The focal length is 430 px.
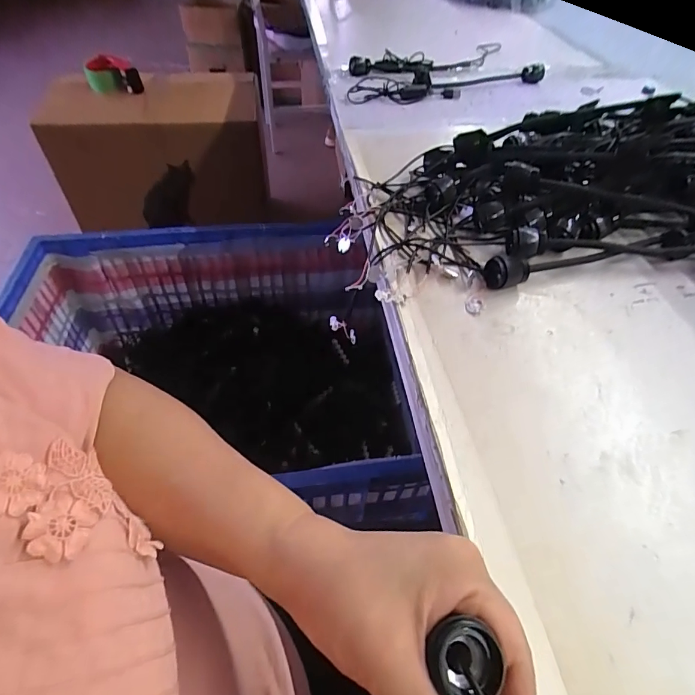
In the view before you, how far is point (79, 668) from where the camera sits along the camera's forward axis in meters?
0.157

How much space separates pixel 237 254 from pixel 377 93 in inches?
19.55

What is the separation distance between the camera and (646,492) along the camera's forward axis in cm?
26.5

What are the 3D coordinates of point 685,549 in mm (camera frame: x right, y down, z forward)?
(188, 112, 242)

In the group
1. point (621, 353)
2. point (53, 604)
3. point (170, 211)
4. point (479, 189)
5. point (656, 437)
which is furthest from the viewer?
point (170, 211)

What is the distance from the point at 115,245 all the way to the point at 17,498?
93.8 cm

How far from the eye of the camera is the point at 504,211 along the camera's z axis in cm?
42.1

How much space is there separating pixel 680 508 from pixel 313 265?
90.2 cm

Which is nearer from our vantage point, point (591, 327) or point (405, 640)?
point (405, 640)

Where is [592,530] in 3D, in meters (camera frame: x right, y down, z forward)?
(0.140, 0.104, 0.247)

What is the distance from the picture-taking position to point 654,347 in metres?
0.346

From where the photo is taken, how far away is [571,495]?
261 mm

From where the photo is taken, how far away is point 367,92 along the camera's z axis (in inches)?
27.37

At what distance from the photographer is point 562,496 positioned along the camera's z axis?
0.260 m

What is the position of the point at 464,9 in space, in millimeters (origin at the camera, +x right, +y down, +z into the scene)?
(320, -927, 1192)

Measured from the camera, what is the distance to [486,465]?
0.274 metres

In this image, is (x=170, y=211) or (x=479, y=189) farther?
(x=170, y=211)

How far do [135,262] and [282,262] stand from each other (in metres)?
0.337

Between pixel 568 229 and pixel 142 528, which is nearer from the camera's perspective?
pixel 142 528

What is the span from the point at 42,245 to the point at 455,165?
914mm

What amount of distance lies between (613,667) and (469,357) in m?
0.197

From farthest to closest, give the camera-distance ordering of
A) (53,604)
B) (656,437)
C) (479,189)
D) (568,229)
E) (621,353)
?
(479,189), (568,229), (621,353), (656,437), (53,604)

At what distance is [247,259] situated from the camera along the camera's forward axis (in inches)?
40.93
